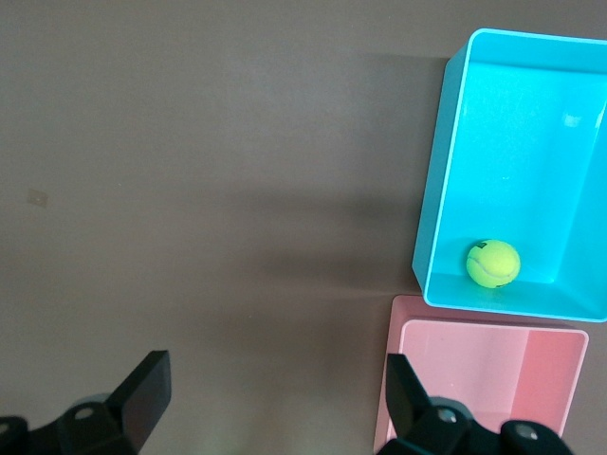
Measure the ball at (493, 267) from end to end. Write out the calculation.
Physical span ≈ 6.6 cm
Edges: (493, 240), (493, 288)
Span in the image = 288 - 240 = 48 px
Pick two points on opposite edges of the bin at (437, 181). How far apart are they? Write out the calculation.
Physical span ≈ 31.2 cm
Edges: (507, 313), (534, 34)
Span in the image = sqrt((534 - 507)^2 + (313 - 34)^2) = 280 px
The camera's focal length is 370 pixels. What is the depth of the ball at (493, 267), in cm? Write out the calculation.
Depth = focal length * physical span / span in the image = 370 * 6.6 / 48 = 50.9 cm
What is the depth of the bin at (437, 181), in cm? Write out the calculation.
Depth = focal length * physical span / span in the image = 370 * 31.2 / 280 = 41.2 cm
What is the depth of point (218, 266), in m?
0.56
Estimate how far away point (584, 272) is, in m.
0.50
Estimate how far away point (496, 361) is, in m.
0.58
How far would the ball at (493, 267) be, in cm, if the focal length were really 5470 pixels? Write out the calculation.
Depth = focal length * physical span / span in the image = 5470 * 6.6 / 48 = 752.1 cm
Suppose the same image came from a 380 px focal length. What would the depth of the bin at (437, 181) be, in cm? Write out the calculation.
Depth = focal length * physical span / span in the image = 380 * 31.2 / 280 = 42.3 cm
